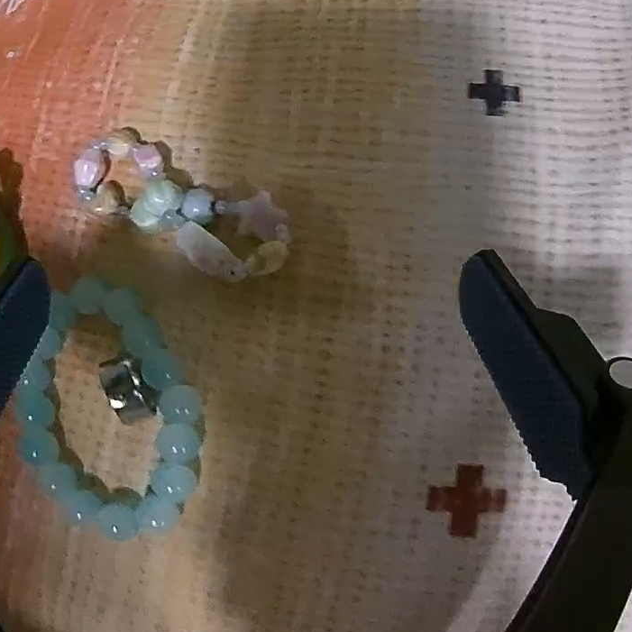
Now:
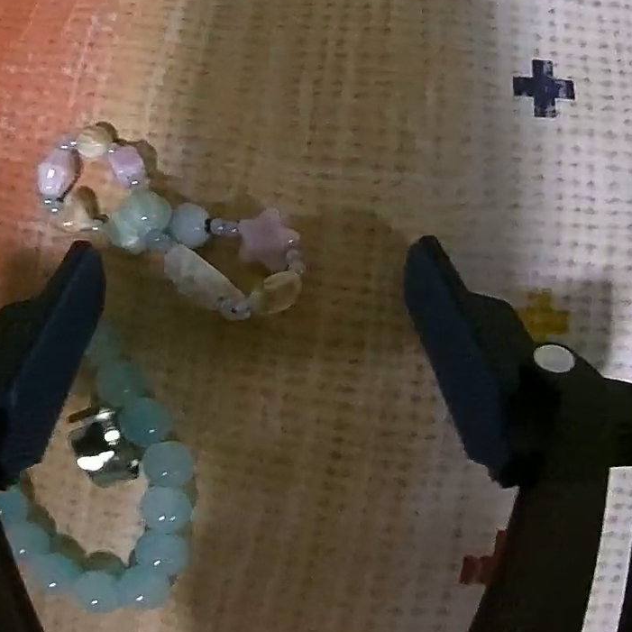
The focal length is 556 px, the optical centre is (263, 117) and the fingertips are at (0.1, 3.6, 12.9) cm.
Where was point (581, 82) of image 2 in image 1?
[526, 87]
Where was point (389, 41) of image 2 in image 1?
[363, 56]
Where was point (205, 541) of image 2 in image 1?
[209, 472]
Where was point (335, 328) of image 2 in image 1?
[317, 289]
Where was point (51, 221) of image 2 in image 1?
[85, 207]
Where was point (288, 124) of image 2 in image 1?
[280, 125]
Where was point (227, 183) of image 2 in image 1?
[229, 173]
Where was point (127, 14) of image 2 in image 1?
[147, 39]
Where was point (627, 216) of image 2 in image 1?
[566, 198]
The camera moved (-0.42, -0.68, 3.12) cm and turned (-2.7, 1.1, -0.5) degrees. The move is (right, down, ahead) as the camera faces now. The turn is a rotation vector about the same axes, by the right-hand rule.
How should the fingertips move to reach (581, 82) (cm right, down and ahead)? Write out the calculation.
Same point in image 1: (526, 87)
Lens distortion: too large to triangulate
Depth ≈ 12.6 cm
Right of the camera ≈ 8.2 cm
Down from the camera ≈ -0.9 cm
From the fingertips = (right, down, depth) - fingertips = (8.2, -0.9, 12.6) - (0.1, 3.6, 12.9) = (8.1, -4.5, -0.3) cm
Would closing now pinch that exact spot? no
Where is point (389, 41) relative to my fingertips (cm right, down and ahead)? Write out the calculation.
Same point in image 1: (363, 56)
Lens distortion: small
With the camera's turn undone = (363, 56) rotated by (2.7, -1.1, 0.5) degrees = (353, 30)
Shift in x = 353 - 389 = -36 px
Pixels from centre = 353 - 263 = 90 px
Depth = (focal length · move right - pixels from centre · move ahead) / shift = (556 · (-0.42) - 90 · 3.12) / (-36) = (-233.52 - 280.8) / (-36) = -514.32 / (-36) = 14.3 cm
Right of the camera = (x - centre x) · depth / focal length = (389 - 263) · 14.3 / 556 = 3.2 cm
Down from the camera = (y - centre y) · depth / focal length = (41 - 117) · 14.3 / 556 = -2.0 cm
From the fingertips = (right, down, depth) - fingertips = (3.2, -2.0, 14.3) - (0.1, 3.6, 12.9) = (3.1, -5.6, 1.4) cm
Would closing now pinch that exact spot? no
